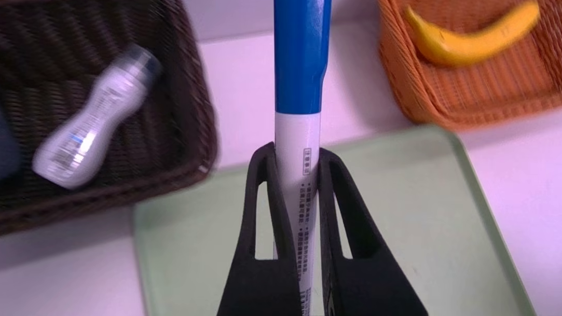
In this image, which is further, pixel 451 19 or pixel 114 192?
pixel 451 19

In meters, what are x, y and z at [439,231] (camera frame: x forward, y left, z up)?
(0.371, -0.175, -0.081)

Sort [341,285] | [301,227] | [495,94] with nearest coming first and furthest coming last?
[341,285]
[301,227]
[495,94]

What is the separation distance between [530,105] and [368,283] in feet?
1.266

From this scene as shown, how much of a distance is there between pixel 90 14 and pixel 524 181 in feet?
1.670

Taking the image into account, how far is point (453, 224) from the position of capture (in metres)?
0.376

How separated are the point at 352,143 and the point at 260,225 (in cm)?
14.2

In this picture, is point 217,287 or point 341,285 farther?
point 217,287

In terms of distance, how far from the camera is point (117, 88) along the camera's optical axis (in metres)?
0.328

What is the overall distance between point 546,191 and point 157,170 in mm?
454

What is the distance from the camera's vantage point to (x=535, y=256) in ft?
1.249

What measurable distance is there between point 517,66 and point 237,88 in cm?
37.0

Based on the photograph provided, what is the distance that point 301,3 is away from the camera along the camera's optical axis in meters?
0.100

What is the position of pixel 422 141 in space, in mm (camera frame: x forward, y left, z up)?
(402, -168, 19)

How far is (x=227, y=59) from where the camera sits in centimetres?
40.2

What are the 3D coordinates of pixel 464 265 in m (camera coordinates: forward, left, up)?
(0.363, -0.199, -0.117)

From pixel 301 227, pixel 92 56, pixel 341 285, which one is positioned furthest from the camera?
pixel 92 56

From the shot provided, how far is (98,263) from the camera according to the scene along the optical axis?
1.022 feet

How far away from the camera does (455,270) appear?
360mm

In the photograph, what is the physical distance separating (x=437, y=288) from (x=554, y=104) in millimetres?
234

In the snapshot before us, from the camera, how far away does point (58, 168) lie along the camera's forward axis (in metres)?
0.294

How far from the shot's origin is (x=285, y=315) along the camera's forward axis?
6.8cm

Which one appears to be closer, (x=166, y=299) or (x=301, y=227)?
(x=301, y=227)
